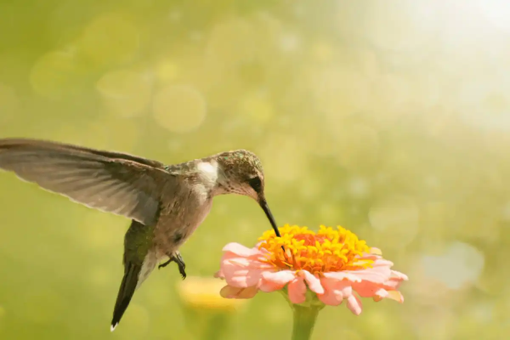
Work out whether the blurred yellow flower seen at [205, 294] or the pink zinnia flower seen at [310, 267] is the more distant one. Tell me briefly.
Answer: Probably the blurred yellow flower.
Q: distance between the blurred yellow flower seen at [205, 294] and the pink zinnia flower seen at [310, 267]? Tell me briefly.
Answer: Approximately 0.057 m.
What is the true length of the pink zinnia flower seen at [310, 267], not its size in pixels? Tell me briefly.
Answer: About 0.062 m, I think.
